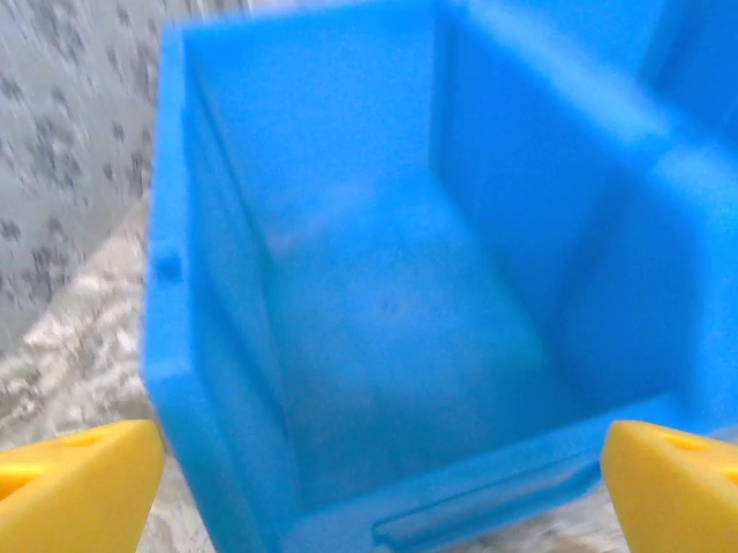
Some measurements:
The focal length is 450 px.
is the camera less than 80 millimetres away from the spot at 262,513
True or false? False.
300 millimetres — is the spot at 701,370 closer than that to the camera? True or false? True.
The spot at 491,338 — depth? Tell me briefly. The camera is 222 millimetres from the spot at 491,338.
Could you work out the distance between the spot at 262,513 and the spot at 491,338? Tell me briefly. Estimated: 139 millimetres.
